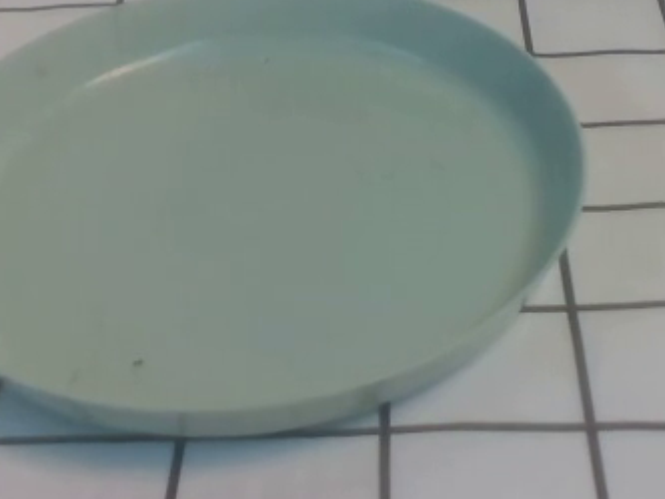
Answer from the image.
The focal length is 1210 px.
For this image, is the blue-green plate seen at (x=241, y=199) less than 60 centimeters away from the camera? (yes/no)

Yes.

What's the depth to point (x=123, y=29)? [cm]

40.3

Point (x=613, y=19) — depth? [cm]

43.1

